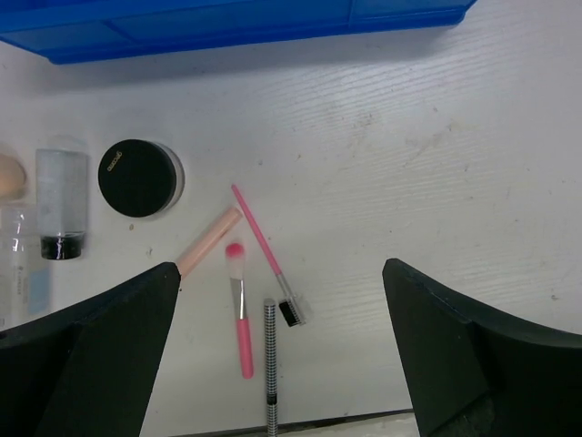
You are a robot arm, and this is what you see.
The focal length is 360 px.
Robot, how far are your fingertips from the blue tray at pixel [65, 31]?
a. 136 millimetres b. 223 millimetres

b. 223 millimetres

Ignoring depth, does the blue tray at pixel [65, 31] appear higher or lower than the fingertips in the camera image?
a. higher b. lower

a. higher

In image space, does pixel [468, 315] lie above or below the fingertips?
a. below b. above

a. below

